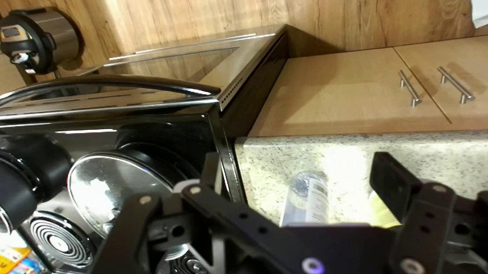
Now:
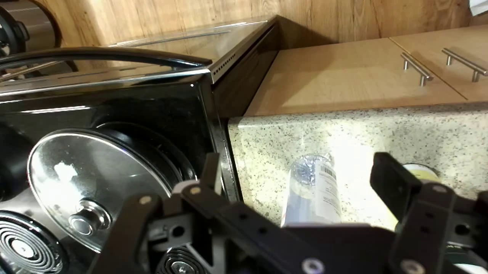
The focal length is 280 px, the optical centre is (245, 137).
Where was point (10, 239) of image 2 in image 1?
[48, 235]
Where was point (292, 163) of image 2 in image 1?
[291, 179]
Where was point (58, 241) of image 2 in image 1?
[88, 237]
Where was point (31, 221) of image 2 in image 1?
[65, 220]
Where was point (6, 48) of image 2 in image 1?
[36, 57]
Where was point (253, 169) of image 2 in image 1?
[257, 182]
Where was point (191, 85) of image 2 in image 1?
[202, 116]
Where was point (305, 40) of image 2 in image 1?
[313, 48]
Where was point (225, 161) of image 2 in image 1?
[232, 177]
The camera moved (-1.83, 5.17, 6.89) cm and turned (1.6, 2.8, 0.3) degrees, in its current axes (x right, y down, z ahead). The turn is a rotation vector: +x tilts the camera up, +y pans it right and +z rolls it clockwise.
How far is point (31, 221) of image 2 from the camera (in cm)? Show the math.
Same point in image 1: (65, 220)
Lens distortion: small
Corrected for the turn = (65, 220) rotated by (-1.6, -2.8, -0.3) degrees = (44, 233)
Parallax in x = 44 - 31 = 13 px
Pixels from centre = 44 - 245 = -201 px
Depth = (focal length * move right - pixels from centre * move ahead) / parallax = (280 * (-1.83) - (-201) * 6.89) / 13 = (-512.4 - (-1384.89)) / 13 = 872.49 / 13 = 67.1 cm
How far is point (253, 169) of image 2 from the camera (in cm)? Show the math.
Same point in image 1: (257, 182)
Lens distortion: small
Corrected for the turn = (257, 182) rotated by (-1.6, -2.8, -0.3) degrees = (244, 190)
Parallax in y = 190 - 169 = 21 px
Pixels from centre = 190 - 137 = 53 px
Depth = (focal length * move down - pixels from centre * move ahead) / parallax = (280 * 5.17 - 53 * 6.89) / 21 = (1447.6 - 365.17) / 21 = 1082.43 / 21 = 51.5 cm
